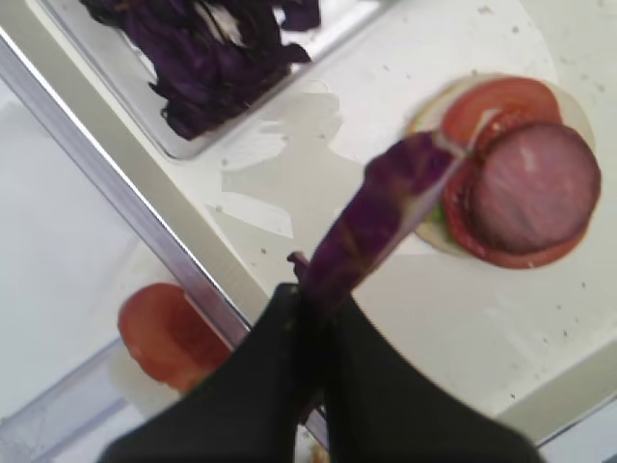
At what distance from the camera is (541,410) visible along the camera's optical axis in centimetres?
27.2

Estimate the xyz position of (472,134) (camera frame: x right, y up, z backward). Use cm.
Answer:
(7.4, 3.4, -21.5)

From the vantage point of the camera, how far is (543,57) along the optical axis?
0.761ft

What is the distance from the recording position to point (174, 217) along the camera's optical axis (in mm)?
237

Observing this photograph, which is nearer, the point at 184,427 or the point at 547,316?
the point at 184,427

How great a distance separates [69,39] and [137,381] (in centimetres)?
16.4

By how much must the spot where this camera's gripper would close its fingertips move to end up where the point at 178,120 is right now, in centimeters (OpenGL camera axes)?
(-5.9, 6.7, -8.8)

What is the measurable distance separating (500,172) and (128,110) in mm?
178

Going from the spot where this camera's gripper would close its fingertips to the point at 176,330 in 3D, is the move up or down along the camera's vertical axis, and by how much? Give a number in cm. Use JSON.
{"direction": "down", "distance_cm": 2.7}

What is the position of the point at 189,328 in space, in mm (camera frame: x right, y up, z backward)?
(-56, -56, -222)

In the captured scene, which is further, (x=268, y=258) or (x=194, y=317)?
(x=268, y=258)

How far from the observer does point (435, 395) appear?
0.07 meters

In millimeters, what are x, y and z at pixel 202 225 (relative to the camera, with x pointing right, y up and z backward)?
(-55, -8, -244)

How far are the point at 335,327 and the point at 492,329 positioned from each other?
198 millimetres

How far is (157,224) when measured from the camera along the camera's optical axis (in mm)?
244

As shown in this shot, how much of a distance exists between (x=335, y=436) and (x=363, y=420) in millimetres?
29

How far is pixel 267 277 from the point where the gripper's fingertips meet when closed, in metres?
0.13

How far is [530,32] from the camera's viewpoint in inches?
9.04

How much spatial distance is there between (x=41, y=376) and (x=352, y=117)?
22.1 centimetres

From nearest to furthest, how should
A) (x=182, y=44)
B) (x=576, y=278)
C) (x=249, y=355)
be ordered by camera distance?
(x=249, y=355), (x=182, y=44), (x=576, y=278)

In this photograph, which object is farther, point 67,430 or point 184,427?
point 67,430

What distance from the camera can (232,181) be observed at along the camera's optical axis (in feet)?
0.80

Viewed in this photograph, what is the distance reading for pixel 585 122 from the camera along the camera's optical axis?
226mm

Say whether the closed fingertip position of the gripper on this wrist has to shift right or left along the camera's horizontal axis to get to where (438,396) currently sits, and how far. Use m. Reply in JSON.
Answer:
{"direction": "right", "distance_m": 0.018}

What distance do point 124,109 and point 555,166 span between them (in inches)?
7.96

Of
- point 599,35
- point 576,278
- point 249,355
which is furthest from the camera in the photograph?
point 576,278

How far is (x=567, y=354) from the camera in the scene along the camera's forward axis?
10.45 inches
